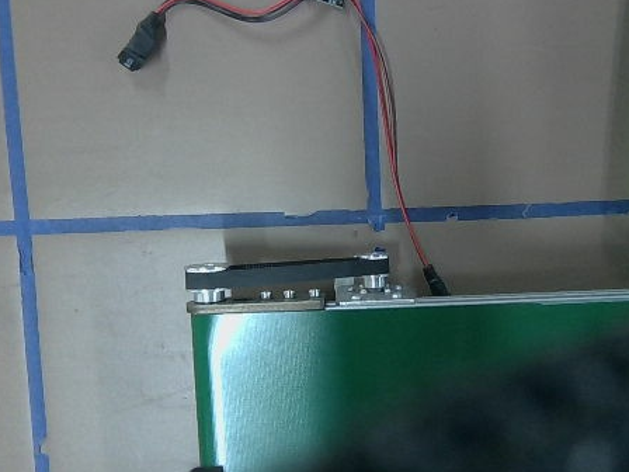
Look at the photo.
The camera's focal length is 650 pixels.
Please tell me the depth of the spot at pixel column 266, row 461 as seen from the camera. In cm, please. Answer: 38.9 cm
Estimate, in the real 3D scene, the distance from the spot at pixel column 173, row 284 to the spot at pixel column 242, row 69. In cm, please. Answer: 15.4 cm
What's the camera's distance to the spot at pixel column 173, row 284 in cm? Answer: 45.9 cm
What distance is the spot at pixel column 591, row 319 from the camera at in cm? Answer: 37.4 cm
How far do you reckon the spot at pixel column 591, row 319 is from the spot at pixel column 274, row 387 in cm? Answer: 19.2 cm
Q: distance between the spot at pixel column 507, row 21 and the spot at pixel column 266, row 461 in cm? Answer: 32.3 cm
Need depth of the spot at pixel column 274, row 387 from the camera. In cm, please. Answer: 38.6 cm
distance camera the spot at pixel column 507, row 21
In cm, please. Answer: 43.2 cm
